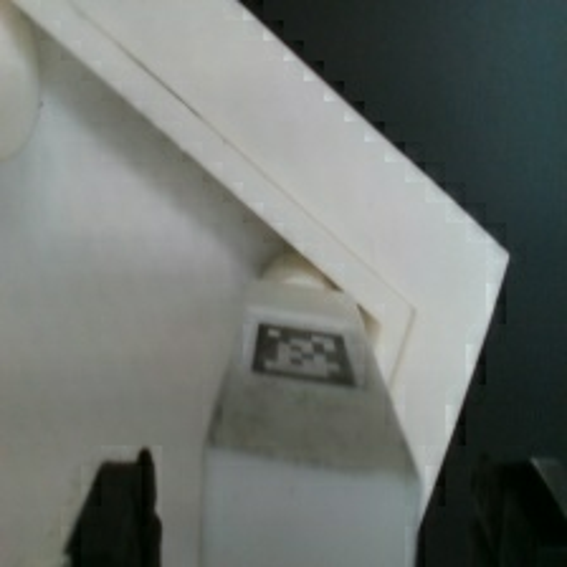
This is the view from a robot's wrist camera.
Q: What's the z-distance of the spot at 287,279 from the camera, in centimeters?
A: 12.6 cm
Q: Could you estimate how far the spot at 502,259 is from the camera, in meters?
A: 0.116 m
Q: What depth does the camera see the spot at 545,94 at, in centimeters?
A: 13.9 cm
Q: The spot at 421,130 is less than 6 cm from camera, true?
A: No
